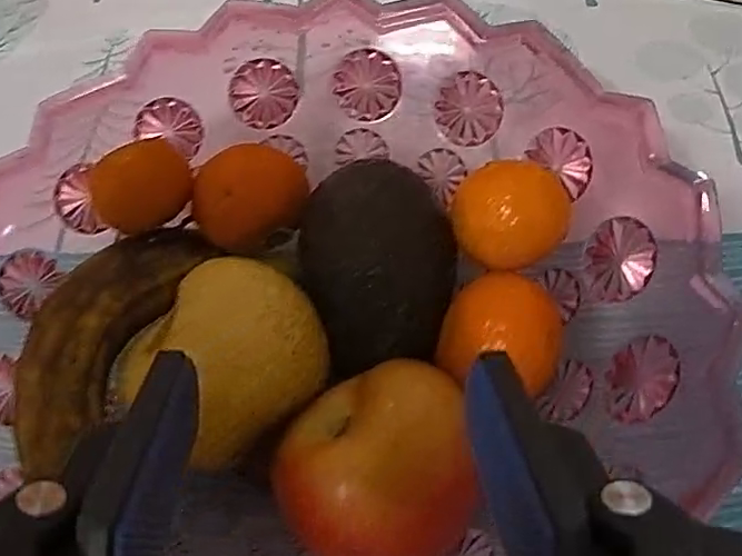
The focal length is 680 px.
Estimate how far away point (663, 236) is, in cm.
20.4
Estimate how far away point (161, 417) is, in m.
0.096
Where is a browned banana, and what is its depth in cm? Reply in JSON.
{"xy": [96, 314], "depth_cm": 21.9}
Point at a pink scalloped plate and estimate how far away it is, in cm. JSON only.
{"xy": [650, 136], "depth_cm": 21.3}
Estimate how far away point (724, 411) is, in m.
0.160
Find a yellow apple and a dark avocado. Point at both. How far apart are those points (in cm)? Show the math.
Yellow apple: pixel (249, 347), depth ≈ 19.5 cm
Dark avocado: pixel (379, 268), depth ≈ 21.9 cm
Offset in the image plane ≈ 4.5 cm
Depth offset = 21.9 - 19.5 = 2.4 cm
Straight-line distance = √(offset in the image plane² + depth offset²) = √(4.5² + 2.4²) = 5.1 cm
